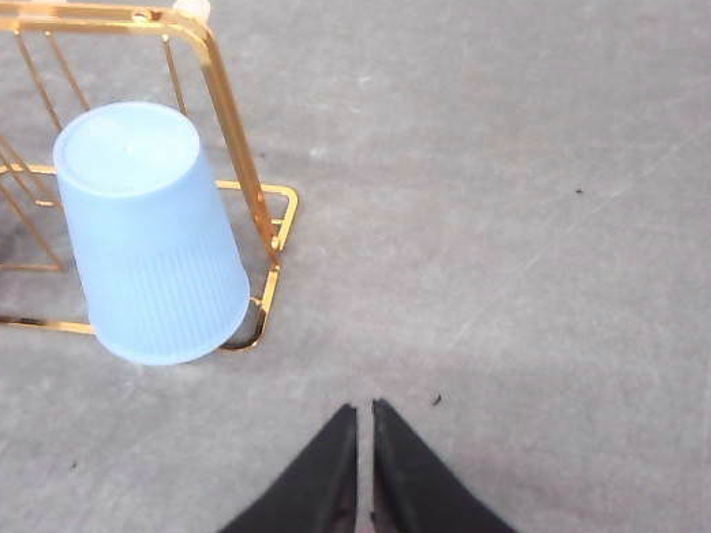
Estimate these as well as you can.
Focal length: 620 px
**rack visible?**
Yep.

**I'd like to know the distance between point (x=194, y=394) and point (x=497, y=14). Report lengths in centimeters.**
41.3 centimetres.

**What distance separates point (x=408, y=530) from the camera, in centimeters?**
7.7 centimetres.

